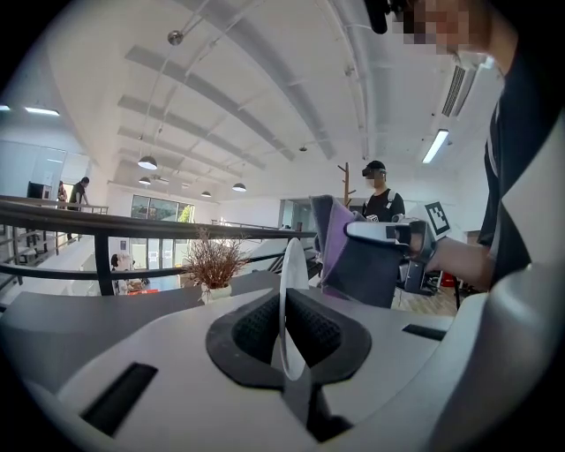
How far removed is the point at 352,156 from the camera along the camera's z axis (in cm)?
385.3

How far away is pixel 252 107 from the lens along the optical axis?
263.4 centimetres

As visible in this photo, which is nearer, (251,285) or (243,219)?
(251,285)

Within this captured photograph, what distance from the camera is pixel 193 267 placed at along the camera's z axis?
351 millimetres

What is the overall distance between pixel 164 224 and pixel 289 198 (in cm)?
482.9

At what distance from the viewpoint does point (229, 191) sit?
6.853 m

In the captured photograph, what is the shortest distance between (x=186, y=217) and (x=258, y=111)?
6.353 metres

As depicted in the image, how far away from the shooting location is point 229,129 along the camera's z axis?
3469mm

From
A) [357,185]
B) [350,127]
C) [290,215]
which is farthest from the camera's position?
[290,215]

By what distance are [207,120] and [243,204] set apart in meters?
3.963

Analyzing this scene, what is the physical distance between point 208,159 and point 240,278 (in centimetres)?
617.3

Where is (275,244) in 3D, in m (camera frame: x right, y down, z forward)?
(-0.166, 0.519, 3.255)

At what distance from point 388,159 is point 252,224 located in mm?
5771

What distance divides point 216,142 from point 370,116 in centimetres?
451.1

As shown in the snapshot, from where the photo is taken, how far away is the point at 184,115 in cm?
264.5

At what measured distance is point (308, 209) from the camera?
5991 millimetres

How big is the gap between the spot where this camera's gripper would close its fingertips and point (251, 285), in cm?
59.2

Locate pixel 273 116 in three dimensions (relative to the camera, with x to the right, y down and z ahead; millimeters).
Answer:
(-244, -2767, 2948)

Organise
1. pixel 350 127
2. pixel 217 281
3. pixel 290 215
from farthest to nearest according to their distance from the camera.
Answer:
1. pixel 290 215
2. pixel 350 127
3. pixel 217 281

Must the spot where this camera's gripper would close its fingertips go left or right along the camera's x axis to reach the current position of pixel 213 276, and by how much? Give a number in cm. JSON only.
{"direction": "left", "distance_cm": 22.4}

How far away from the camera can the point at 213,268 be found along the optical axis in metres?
0.370

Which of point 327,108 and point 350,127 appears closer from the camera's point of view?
point 327,108

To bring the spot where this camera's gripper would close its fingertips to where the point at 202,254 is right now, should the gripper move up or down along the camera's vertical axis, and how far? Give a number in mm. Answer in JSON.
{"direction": "down", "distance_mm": 41}

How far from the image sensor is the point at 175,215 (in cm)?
609.2

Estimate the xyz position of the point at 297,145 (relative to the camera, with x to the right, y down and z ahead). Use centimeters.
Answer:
(51.1, -260.0, 408.3)

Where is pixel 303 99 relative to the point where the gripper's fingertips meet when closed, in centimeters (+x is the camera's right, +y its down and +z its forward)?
(42.5, -265.6, 208.8)

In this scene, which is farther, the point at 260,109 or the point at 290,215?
the point at 290,215
